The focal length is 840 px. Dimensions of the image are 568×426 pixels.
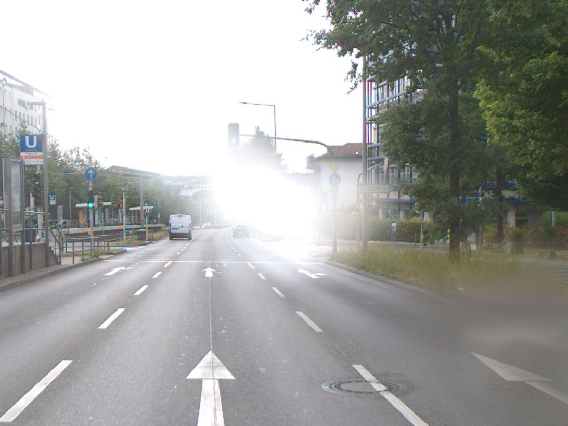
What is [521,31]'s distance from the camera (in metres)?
20.4

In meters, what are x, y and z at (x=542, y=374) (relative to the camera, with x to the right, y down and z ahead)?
(2.68, 1.60, 8.86)

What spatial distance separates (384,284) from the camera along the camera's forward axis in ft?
70.9

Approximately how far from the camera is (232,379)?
8280mm

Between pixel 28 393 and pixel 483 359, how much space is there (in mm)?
5300

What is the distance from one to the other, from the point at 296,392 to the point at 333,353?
2.41 meters

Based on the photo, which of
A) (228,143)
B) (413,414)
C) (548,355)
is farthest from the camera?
(228,143)

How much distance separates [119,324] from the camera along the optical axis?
12.5 meters

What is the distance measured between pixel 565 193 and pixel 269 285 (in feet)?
99.3

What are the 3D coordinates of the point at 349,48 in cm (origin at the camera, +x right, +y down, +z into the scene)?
(172, -415, 2247)

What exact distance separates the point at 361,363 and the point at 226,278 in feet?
46.5

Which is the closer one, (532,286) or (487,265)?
(532,286)

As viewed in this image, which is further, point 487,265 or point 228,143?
point 228,143

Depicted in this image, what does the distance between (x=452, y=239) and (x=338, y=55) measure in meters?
5.61

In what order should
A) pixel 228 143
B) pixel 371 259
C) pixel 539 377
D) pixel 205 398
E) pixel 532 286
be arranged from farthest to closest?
pixel 228 143 > pixel 371 259 > pixel 532 286 > pixel 539 377 > pixel 205 398

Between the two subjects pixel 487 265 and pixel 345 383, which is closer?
pixel 345 383

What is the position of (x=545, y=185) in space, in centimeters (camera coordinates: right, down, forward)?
(1332, -132, 4383)

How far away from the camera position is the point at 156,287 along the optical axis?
19825 millimetres

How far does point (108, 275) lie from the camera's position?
2343cm

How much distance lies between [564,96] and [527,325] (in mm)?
20013

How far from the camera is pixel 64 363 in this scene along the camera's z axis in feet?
29.1

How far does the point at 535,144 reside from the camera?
27329mm

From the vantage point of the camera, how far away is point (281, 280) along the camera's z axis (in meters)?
22.9
